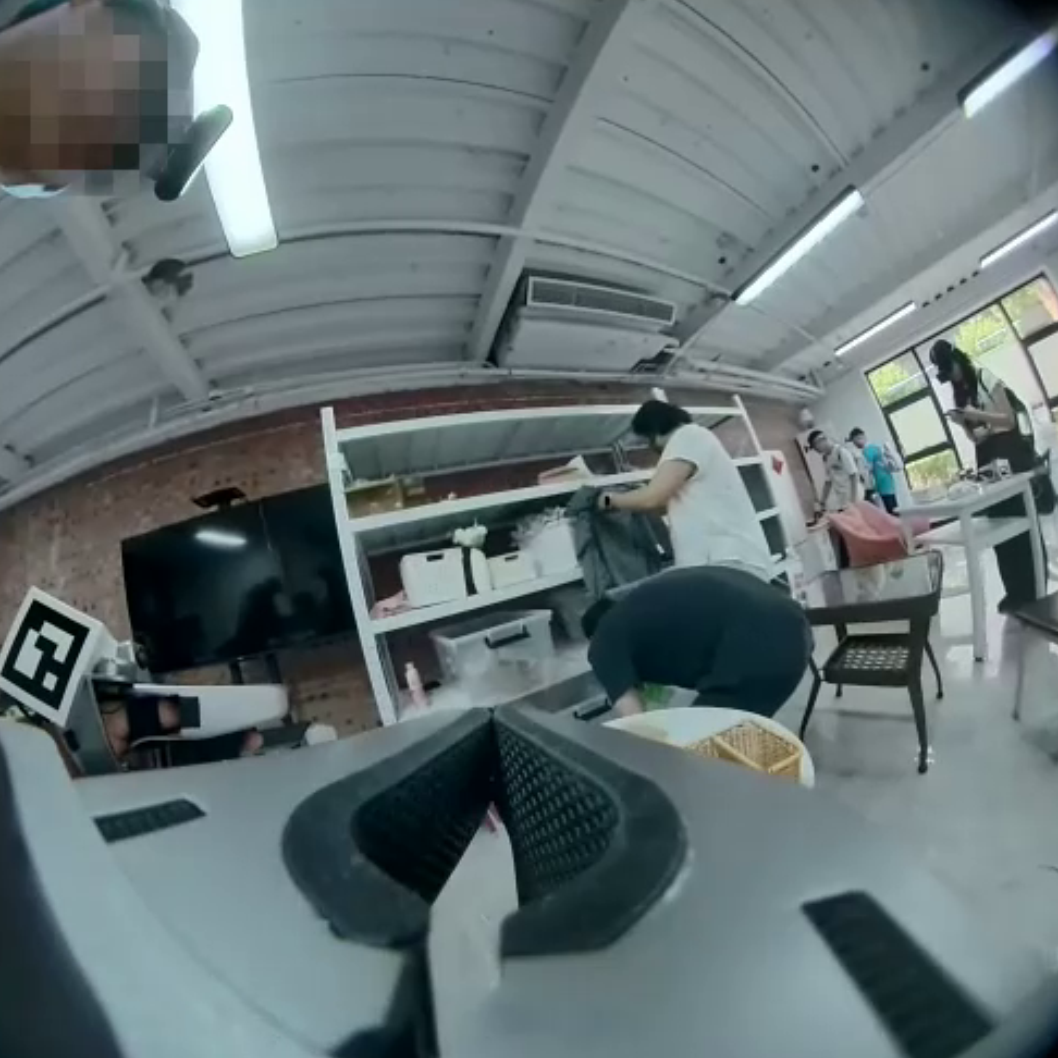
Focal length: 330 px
Operator: Across, is the box seen at (434, 577) bigger than 20 centimetres? Reply YES or NO.
Robot: YES
